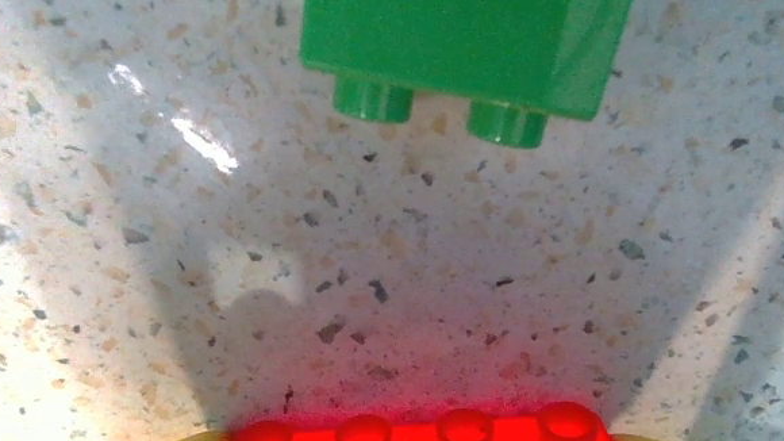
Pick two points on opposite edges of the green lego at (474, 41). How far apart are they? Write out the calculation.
Real size ≈ 3.2 cm
Opposite edges: (302, 41), (618, 41)
Apparent size = 618 - 302 = 316 px
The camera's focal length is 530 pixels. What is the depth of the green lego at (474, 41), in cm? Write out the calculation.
Depth = focal length · real size / apparent size = 530 · 3.2 / 316 = 5.4 cm
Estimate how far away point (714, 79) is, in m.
0.069
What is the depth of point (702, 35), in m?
0.066
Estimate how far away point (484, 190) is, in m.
0.075
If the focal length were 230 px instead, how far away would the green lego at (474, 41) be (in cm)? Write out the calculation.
Depth = focal length · real size / apparent size = 230 · 3.2 / 316 = 2.3 cm
